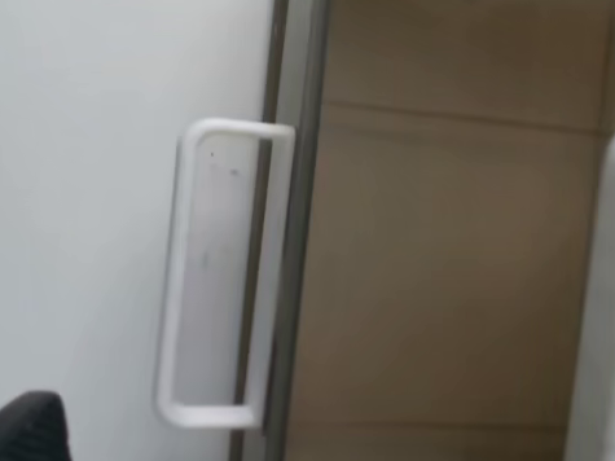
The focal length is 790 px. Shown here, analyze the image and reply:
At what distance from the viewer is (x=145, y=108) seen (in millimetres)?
323

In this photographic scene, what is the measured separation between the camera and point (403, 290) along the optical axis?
0.341 metres

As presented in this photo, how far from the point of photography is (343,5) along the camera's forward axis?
0.307m

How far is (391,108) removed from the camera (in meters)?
0.321

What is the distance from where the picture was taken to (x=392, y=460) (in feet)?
1.161

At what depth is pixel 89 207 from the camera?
324mm

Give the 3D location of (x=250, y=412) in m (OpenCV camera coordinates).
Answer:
(-0.020, 0.065, 0.285)

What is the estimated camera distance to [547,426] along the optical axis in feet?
1.197

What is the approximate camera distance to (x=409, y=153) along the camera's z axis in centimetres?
32.8

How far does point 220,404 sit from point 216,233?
0.076 metres

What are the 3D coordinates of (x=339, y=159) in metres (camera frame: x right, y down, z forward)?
(0.013, -0.029, 0.323)

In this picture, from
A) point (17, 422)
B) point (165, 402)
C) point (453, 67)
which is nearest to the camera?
point (17, 422)

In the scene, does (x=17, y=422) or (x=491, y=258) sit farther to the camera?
(x=491, y=258)

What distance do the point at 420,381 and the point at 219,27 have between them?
17.4 cm

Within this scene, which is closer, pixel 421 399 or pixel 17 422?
pixel 17 422

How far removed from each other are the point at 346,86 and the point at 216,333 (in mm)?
119

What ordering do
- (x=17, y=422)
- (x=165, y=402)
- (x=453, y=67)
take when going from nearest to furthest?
(x=17, y=422), (x=165, y=402), (x=453, y=67)

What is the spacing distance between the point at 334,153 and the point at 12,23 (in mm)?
132

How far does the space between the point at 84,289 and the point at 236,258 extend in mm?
62

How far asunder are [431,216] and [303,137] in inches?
3.79

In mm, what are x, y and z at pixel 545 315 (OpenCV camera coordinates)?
(108, 39, 355)

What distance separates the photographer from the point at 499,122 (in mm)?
331
